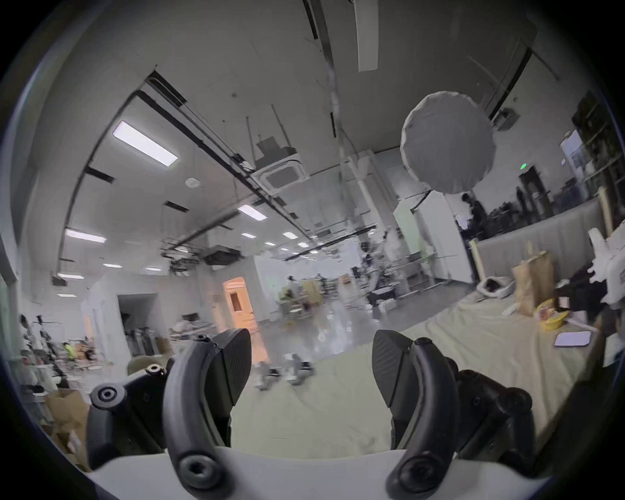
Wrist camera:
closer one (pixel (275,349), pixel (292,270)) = pixel (275,349)
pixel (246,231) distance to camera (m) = 8.15
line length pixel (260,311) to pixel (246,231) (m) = 3.63
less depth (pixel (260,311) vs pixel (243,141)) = pixel (243,141)
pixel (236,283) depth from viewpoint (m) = 7.44
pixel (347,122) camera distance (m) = 4.78
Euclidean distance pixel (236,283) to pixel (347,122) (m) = 7.37
